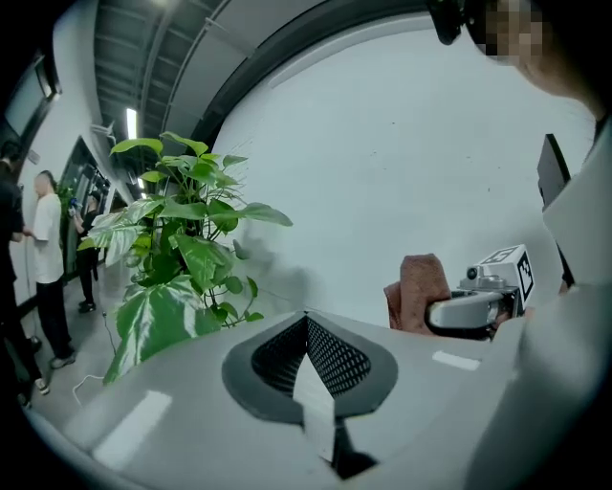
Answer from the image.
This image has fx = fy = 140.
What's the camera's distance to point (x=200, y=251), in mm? 270 mm
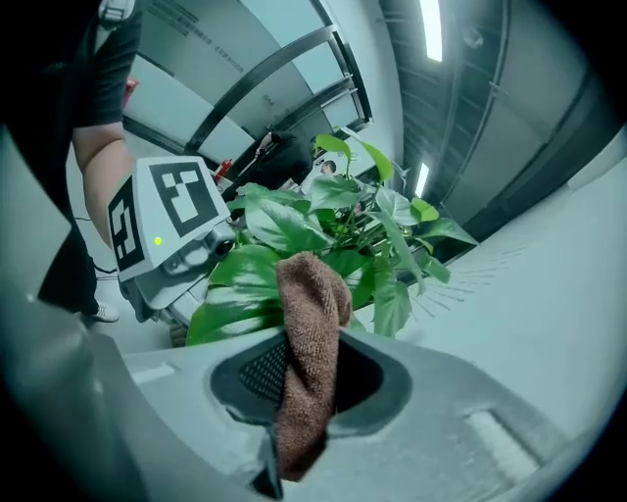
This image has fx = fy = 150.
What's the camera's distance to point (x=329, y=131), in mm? 2132 mm
